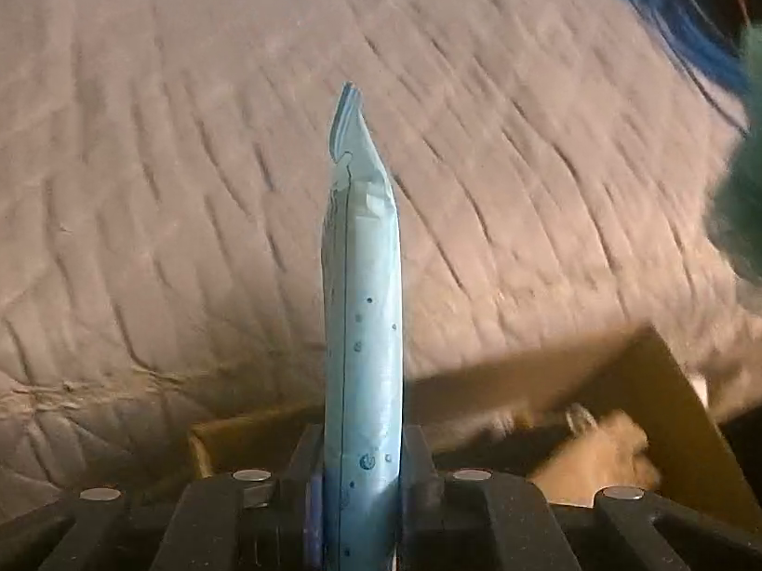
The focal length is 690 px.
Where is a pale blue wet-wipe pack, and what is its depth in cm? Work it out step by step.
Pixel: (363, 335)
Endpoints: (327, 358), (401, 357)
Apparent size = √((401 - 327)² + (358 - 357)²) = 74 px
Actual size ≈ 1.2 cm
Distance from the camera = focal length × actual size / apparent size = 690 × 1.2 / 74 = 11.2 cm
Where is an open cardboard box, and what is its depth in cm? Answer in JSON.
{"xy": [679, 409], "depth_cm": 33.2}
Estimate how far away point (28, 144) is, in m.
0.370
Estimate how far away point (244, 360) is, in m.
0.336
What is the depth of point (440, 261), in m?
0.395
